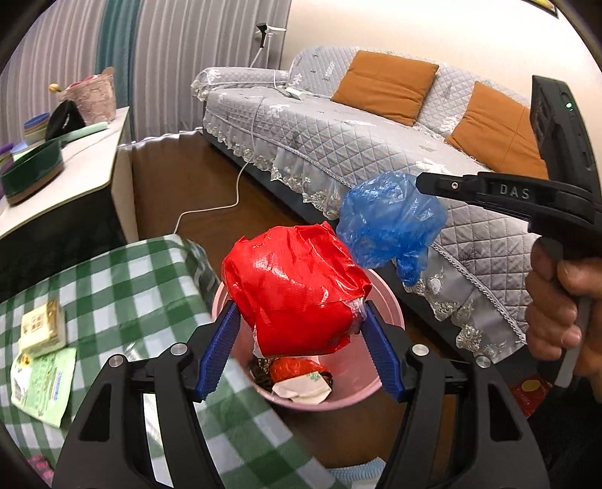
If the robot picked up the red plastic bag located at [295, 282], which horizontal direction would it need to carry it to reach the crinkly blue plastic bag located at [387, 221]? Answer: right
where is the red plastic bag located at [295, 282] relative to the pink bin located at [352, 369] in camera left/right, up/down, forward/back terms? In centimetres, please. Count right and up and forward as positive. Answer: (-9.5, 20.9, -26.9)
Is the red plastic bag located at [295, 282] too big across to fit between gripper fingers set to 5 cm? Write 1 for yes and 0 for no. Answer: 1
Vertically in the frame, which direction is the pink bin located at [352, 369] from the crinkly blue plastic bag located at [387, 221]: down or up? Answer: down
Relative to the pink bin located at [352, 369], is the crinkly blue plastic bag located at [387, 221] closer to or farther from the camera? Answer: closer
